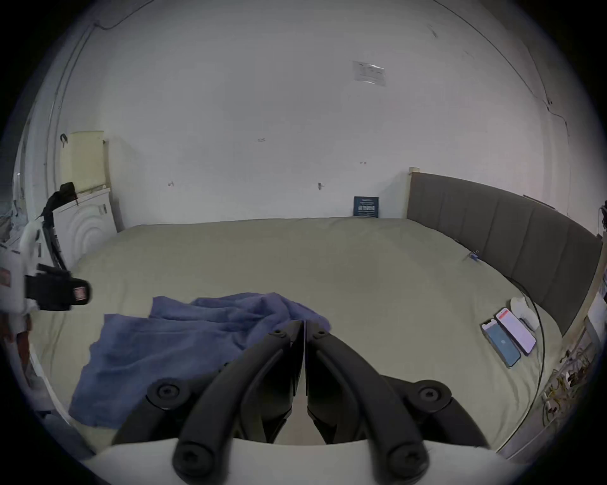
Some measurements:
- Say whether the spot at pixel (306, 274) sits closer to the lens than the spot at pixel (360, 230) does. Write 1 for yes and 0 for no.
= 1
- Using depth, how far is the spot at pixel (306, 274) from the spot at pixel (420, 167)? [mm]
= 1142
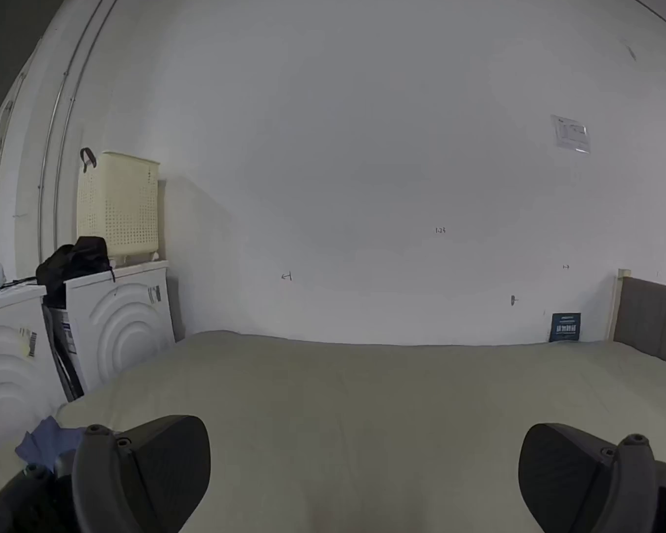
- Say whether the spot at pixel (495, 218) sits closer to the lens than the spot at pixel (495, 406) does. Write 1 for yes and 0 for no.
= 0
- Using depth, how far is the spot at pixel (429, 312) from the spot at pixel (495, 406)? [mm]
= 549
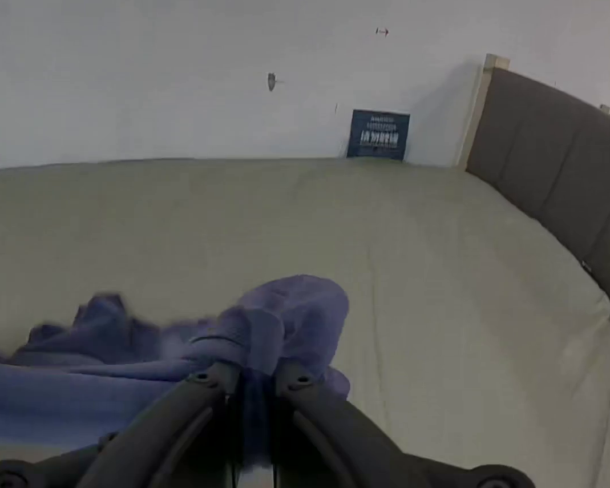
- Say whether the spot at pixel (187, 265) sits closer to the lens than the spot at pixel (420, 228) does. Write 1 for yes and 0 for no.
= 1
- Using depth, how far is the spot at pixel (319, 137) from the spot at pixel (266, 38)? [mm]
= 291
